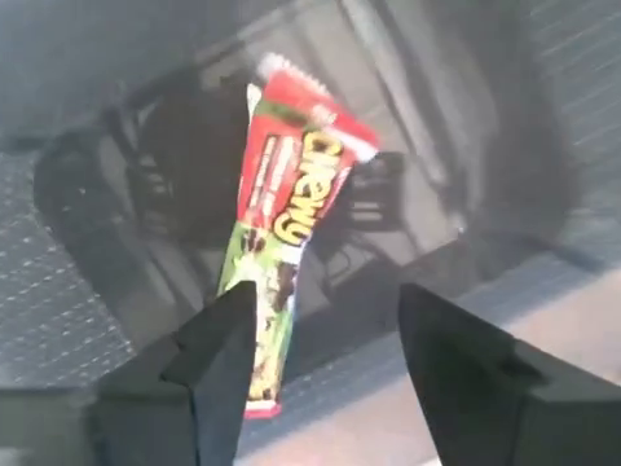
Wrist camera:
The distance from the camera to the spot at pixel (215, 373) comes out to 66 mm.
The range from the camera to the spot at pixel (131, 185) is 144 mm.
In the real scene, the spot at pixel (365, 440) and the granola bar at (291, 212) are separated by 122 mm, point to point.
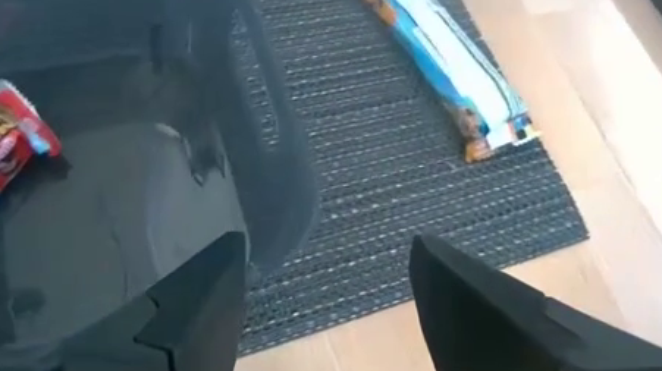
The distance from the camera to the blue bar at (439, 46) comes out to 249 mm.
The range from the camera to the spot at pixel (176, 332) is 63 mm.
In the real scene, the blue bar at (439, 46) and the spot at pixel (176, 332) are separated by 221 mm, point to point.
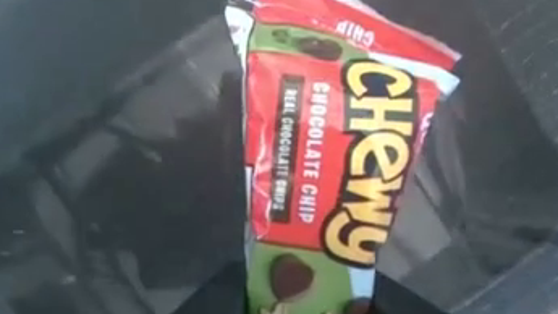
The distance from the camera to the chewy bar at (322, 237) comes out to 79 mm.
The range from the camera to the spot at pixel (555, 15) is 175 mm.
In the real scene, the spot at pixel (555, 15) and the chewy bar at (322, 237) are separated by 139 mm, point to point.
